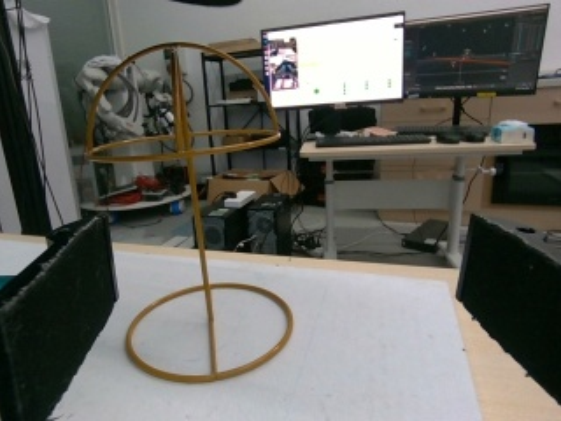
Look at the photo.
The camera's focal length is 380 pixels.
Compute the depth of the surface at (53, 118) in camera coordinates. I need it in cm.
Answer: 224.3
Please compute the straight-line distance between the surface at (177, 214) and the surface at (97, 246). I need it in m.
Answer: 3.075
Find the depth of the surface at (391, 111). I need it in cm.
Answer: 241.6
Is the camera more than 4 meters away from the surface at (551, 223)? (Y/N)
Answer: N
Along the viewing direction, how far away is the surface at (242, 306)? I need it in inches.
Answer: 15.8
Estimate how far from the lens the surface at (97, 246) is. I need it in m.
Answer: 0.084
